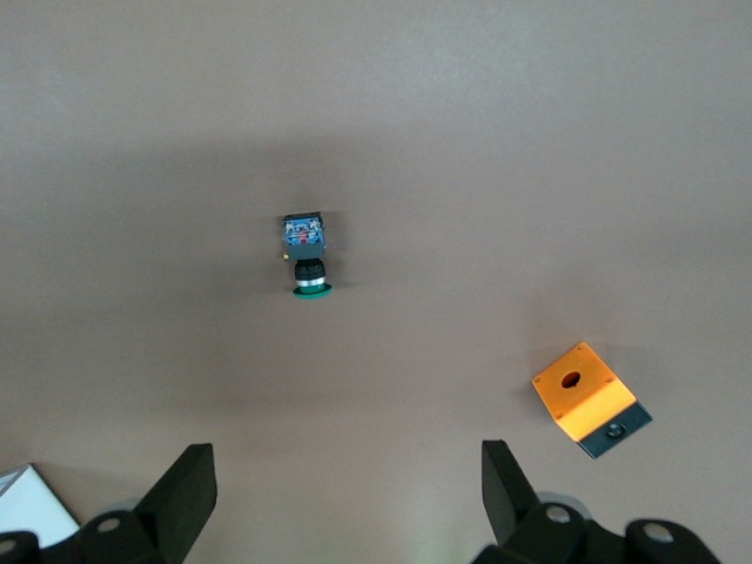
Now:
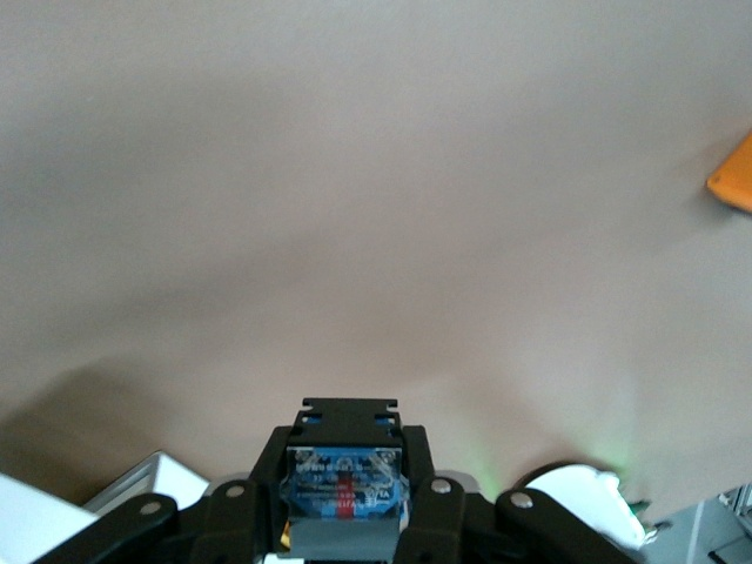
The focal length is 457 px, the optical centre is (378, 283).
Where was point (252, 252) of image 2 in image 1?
[134, 331]
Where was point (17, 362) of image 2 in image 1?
out of view
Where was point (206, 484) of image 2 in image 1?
[57, 504]
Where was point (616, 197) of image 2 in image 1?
[443, 372]
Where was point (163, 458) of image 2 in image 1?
[28, 470]
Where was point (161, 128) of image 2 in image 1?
[87, 234]
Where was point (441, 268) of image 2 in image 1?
[282, 386]
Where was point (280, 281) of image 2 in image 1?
[151, 359]
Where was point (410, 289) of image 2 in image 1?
[255, 395]
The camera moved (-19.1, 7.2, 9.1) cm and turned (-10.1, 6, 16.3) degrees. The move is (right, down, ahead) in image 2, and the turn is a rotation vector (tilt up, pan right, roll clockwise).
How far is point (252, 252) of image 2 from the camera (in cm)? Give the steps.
Same point in image 1: (134, 331)
Lens distortion: small
Without the rotation = (134, 331) rotated by (10.1, -6, -16.3) degrees = (87, 328)
Shift in x = 87 - 252 = -165 px
Pixels from centre = 87 - 378 = -291 px
Depth = (focal length * move right - pixels from centre * move ahead) / shift = (457 * (-19.1) - (-291) * 9.1) / (-165) = (-8728.7 - (-2648.1)) / (-165) = -6080.6 / (-165) = 36.9 cm
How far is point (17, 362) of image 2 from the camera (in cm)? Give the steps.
Same point in image 1: out of view, so can't triangulate
Depth by eye ~ 36.2 cm
